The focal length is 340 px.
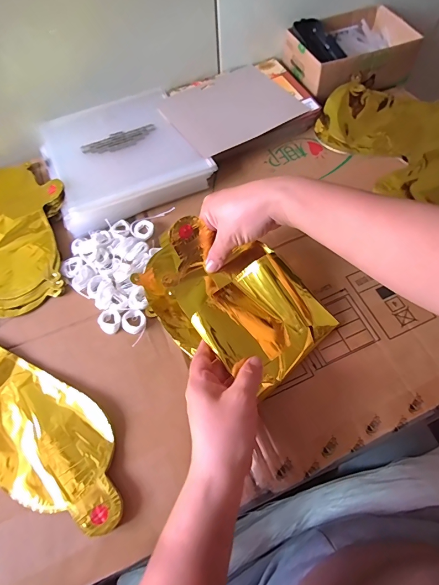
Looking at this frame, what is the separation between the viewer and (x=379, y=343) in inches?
15.40

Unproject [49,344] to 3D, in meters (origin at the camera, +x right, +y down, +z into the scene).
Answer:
(-0.204, 0.063, 0.410)

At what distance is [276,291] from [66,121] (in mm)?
436

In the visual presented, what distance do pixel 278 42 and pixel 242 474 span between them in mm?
746

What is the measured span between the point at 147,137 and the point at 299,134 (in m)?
0.242

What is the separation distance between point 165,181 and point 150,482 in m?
0.375

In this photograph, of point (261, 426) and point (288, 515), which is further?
point (288, 515)

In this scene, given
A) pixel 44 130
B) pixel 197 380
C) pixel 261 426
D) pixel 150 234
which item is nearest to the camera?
pixel 197 380

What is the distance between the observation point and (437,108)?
563 millimetres

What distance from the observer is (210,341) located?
359 millimetres

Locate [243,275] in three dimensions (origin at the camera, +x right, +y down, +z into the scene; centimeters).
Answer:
(2.7, -1.9, 38.7)

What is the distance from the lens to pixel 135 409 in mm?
366

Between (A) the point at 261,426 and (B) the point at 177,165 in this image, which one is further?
(B) the point at 177,165

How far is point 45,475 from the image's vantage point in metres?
0.338

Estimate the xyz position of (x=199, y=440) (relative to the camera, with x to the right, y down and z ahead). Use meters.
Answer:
(-0.017, 0.121, 0.279)

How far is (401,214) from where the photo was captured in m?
0.264

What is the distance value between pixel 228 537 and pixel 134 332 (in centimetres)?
22.4

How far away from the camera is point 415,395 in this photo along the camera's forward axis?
36.5cm

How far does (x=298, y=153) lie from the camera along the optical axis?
1.765 ft

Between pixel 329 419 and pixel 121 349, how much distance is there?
242 mm

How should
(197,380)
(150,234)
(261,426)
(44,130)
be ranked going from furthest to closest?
(44,130) → (150,234) → (261,426) → (197,380)

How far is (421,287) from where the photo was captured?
27.8cm
